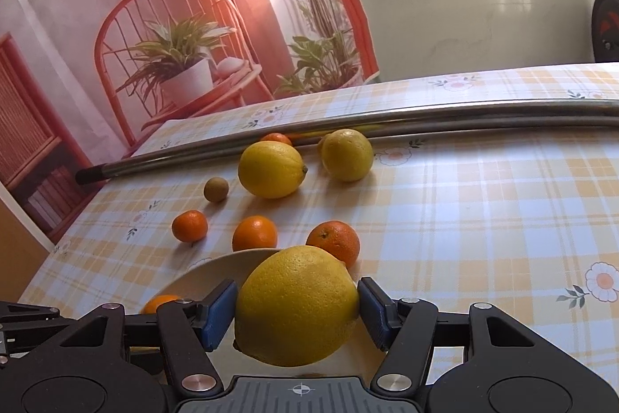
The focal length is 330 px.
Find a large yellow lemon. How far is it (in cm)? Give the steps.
Position in the image: (299, 303)
Edge pixels: (236, 306), (358, 306)
Size in pixels = 358 - 236 = 122 px
Physical size ~ 4.6 cm
Distance = focal length * physical size / size in pixels = 330 * 4.6 / 122 = 12.4 cm
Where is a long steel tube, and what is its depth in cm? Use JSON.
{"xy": [513, 114], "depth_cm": 25.5}
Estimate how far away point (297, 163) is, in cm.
29.2
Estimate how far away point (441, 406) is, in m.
0.048
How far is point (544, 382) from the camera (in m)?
0.047
